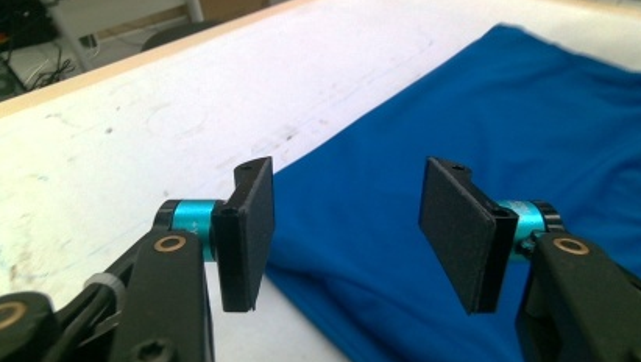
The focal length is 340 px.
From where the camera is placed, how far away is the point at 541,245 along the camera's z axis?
2.76 inches

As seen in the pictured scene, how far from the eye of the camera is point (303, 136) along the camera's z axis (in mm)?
259

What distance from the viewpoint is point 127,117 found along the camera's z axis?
0.940 ft

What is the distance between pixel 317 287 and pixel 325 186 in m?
0.07

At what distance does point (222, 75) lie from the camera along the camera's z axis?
0.33 m

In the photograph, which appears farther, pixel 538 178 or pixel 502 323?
pixel 538 178

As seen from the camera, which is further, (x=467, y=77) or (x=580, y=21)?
(x=580, y=21)

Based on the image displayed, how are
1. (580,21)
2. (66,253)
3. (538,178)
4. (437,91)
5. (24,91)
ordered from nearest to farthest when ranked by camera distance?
1. (66,253)
2. (538,178)
3. (437,91)
4. (580,21)
5. (24,91)

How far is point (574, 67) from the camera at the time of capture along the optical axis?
0.31 metres

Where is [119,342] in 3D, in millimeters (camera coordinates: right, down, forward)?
(-29, 23, 48)

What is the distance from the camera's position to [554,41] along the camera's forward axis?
0.36 metres

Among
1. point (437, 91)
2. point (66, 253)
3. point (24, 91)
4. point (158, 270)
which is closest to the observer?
point (158, 270)

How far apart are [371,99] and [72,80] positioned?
30.1 cm

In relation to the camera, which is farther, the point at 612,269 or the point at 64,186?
the point at 64,186

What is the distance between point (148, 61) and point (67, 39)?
1.36m

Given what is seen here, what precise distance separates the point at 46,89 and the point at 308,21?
293 mm

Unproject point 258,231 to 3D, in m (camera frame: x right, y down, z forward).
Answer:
(-0.016, 0.013, 0.089)

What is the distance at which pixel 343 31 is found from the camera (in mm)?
395

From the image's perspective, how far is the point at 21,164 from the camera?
9.75 inches

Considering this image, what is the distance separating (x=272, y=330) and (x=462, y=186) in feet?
0.37

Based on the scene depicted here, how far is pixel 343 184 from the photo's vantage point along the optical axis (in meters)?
0.22

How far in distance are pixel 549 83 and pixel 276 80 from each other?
245 millimetres

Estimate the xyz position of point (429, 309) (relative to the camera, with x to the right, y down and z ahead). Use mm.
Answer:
(50, 59, 156)
